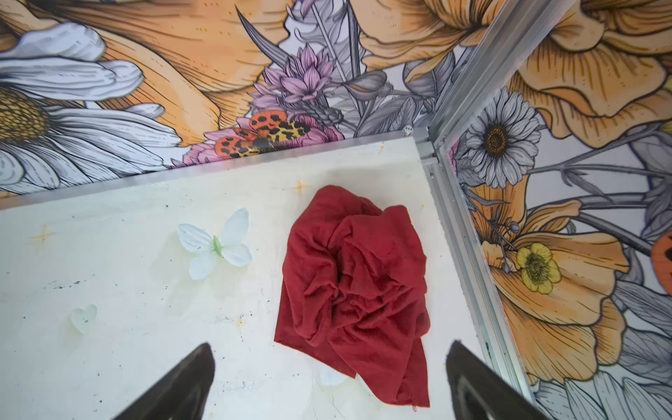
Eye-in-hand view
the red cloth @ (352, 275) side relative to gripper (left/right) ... Right.
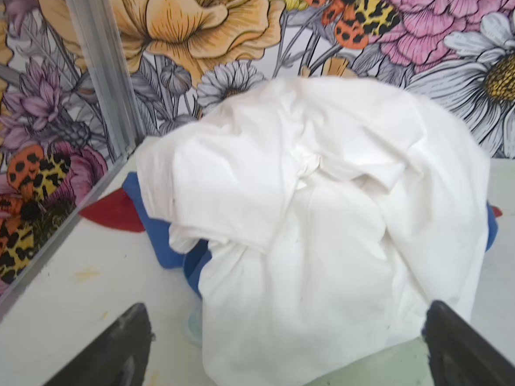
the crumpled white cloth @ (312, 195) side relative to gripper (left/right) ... Right.
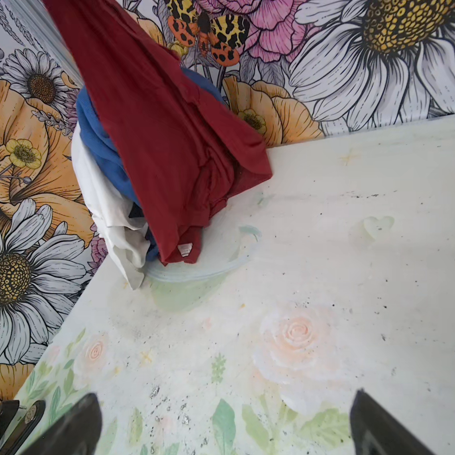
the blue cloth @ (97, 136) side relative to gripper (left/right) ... Left.
